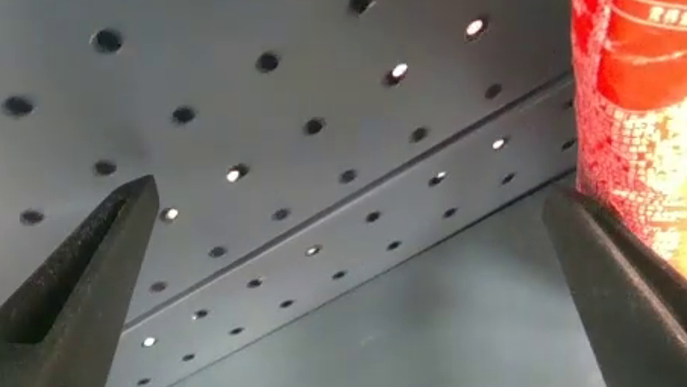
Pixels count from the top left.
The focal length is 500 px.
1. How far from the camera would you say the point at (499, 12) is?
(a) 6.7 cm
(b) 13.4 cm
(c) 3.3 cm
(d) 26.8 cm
(b) 13.4 cm
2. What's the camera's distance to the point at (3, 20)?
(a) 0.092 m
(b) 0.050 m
(a) 0.092 m
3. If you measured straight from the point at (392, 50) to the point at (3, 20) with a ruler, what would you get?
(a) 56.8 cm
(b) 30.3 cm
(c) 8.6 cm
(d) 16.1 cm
(c) 8.6 cm
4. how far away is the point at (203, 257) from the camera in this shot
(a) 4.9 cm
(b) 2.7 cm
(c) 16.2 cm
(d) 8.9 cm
(c) 16.2 cm
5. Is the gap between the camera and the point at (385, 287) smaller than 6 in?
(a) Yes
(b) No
(b) No
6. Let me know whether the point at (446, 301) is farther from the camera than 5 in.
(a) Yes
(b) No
(a) Yes
